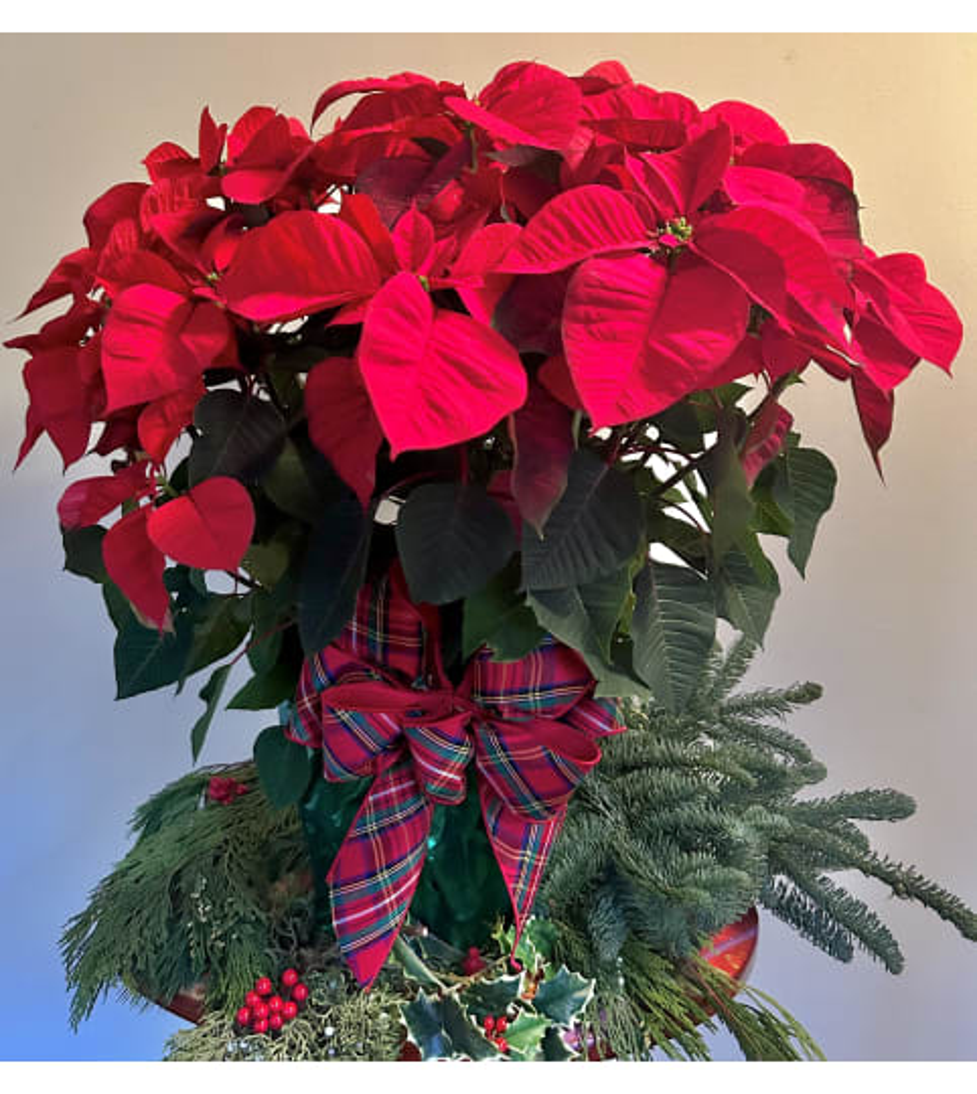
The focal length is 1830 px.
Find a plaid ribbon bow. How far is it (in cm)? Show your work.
Location: (432, 756)
Opposite edges: (363, 983), (481, 651)
Size in the image = sqrt((481 - 363)^2 + (983 - 651)^2) = 352 px
Real size ≈ 25.9 cm
Depth = focal length * real size / size in the image = 1830 * 25.9 / 352 = 134.7 cm
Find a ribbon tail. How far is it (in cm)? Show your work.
Location: (380, 870)
Opposite edges: (359, 985), (406, 758)
Size in the image = sqrt((406 - 359)^2 + (985 - 758)^2) = 232 px
Real size ≈ 17.5 cm
Depth = focal length * real size / size in the image = 1830 * 17.5 / 232 = 138.0 cm
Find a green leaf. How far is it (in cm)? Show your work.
Location: (333, 572)
Opposite edges: (311, 655), (353, 499)
Size in the image = sqrt((353 - 311)^2 + (655 - 499)^2) = 162 px
Real size ≈ 10.8 cm
Depth = focal length * real size / size in the image = 1830 * 10.8 / 162 = 122.0 cm
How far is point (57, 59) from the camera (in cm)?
206.3
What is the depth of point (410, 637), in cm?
133.1
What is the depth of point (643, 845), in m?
1.52
